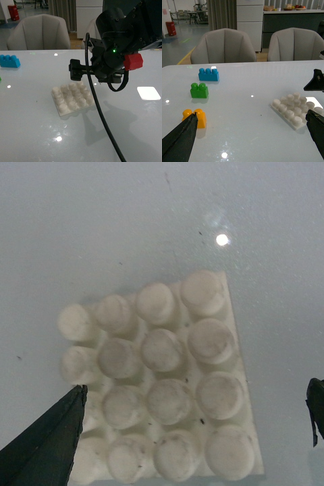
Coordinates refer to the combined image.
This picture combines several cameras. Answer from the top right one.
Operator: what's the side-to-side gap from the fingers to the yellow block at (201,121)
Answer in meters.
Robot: About 0.110 meters left.
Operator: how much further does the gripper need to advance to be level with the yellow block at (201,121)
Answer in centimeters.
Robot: Approx. 21.3 centimeters.
